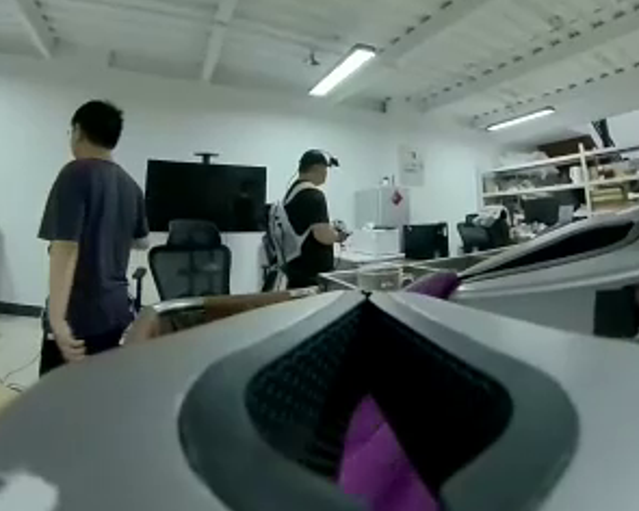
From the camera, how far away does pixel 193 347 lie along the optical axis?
88mm

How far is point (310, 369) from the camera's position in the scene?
96 mm

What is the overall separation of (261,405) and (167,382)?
0.021 m

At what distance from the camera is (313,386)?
9.9cm

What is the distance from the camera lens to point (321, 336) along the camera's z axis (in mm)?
99

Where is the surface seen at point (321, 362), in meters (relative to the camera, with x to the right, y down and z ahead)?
(0.000, 0.031, 0.100)

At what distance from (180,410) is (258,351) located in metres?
0.024

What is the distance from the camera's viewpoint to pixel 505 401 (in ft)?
0.205

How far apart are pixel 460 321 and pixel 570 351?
3.0 centimetres

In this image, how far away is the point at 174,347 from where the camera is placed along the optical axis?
3.46 inches

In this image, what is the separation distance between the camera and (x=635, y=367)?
55mm

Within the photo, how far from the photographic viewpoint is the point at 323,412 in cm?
10.5

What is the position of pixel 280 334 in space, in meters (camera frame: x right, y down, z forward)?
(-0.010, 0.021, 0.093)

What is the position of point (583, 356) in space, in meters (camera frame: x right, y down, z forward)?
(0.057, 0.028, 0.064)

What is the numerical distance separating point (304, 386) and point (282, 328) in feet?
0.056

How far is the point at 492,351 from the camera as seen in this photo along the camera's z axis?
2.92 inches
